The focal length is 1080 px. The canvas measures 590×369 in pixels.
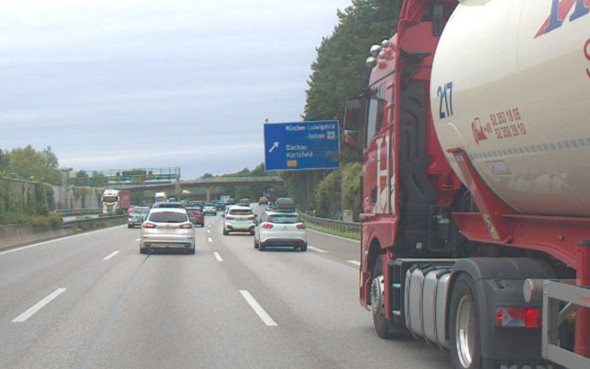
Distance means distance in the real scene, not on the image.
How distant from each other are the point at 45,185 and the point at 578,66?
50257mm

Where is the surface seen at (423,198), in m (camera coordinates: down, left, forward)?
(0.14, -1.31, 11.28)

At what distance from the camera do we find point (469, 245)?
38.0 feet

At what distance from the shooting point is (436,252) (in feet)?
38.3

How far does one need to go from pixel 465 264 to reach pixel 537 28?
3.84 metres

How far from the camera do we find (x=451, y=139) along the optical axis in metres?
11.6

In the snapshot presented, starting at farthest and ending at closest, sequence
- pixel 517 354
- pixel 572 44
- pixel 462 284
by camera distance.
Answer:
pixel 462 284 > pixel 517 354 > pixel 572 44

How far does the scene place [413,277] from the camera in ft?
37.9

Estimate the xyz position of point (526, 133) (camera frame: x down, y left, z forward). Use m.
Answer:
(-0.36, -1.71, 8.27)

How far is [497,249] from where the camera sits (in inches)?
473

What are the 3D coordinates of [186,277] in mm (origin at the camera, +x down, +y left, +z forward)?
(1942, 2366, 23347)

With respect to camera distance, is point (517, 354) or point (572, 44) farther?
point (517, 354)

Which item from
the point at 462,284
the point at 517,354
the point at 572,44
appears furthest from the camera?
the point at 462,284

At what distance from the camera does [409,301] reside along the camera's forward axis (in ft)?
37.9

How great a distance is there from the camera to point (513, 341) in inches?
333

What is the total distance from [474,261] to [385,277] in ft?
5.51

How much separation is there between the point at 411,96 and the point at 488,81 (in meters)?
3.06

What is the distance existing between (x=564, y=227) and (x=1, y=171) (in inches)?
1464

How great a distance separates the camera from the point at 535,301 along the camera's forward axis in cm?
792

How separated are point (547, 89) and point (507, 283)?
5.12 feet

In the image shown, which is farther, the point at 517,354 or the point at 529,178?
the point at 529,178

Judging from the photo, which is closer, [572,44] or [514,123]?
[572,44]

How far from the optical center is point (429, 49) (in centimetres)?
1160
